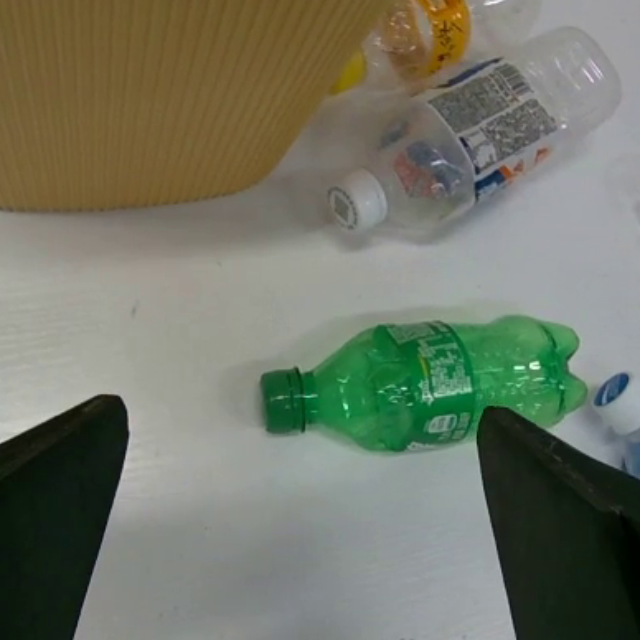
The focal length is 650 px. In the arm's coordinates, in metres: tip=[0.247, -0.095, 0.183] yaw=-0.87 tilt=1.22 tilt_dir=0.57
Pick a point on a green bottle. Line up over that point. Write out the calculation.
Green bottle: pixel (432, 383)
Where the gripper would land: (191, 482)
Gap right in the image ≈ 0.096 m
Gap up in the image ≈ 0.043 m
Image right, in the arm's axes = (cos(yaw), sin(yaw)) = (cos(-0.87), sin(-0.87)) = (0.645, -0.764)
Image up, in the arm's axes = (-sin(yaw), cos(yaw)) = (0.764, 0.645)
Move = gap right × image right + gap up × image up = 0.096 × (0.645, -0.764) + 0.043 × (0.764, 0.645) = (0.095, -0.046) m
Goal = tip + move = (0.247, -0.095) + (0.095, -0.046) = (0.342, -0.141) m
Distance to move = √(0.095² + (-0.046)²) = 0.106 m
Lined up already (within 0.02 m)? 0.106 ≥ 0.02, so no
